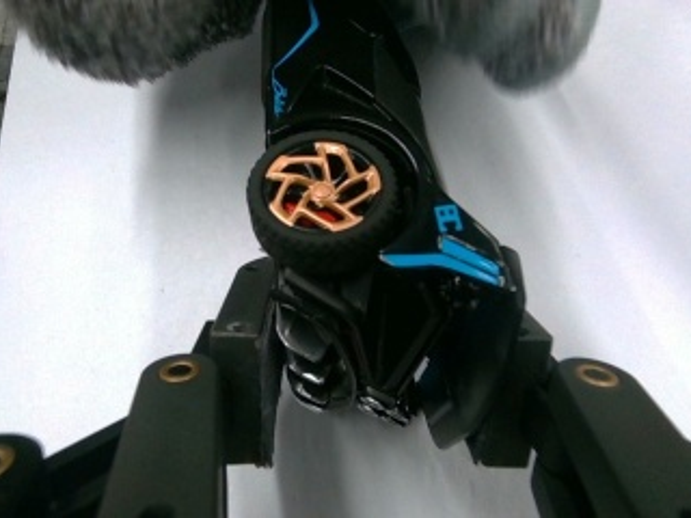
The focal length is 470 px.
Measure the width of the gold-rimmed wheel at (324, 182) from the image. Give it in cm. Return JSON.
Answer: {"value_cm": 2.0}
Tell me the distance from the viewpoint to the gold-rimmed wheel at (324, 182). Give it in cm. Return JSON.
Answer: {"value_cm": 6.1}
